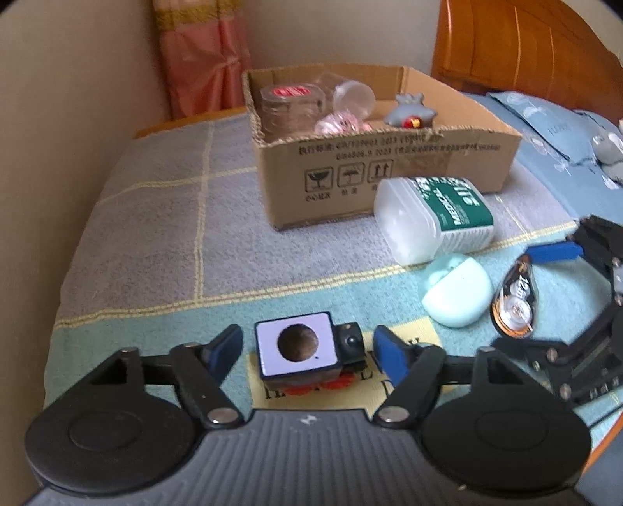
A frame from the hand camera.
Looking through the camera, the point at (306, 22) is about 76 cm away.
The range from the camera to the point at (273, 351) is 12 cm.
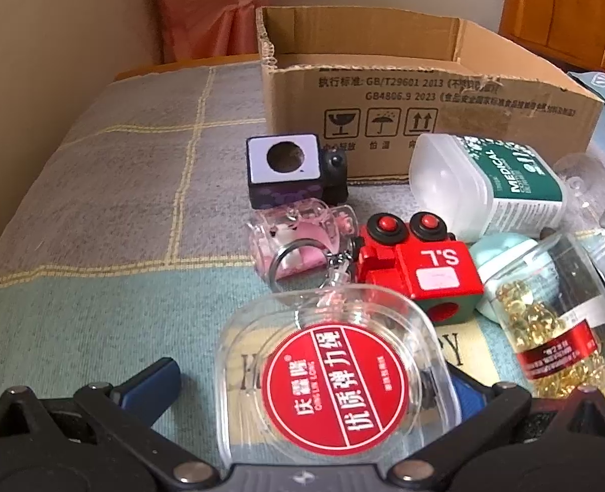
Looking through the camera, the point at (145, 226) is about 21 cm away.
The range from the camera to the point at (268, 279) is 16 cm.
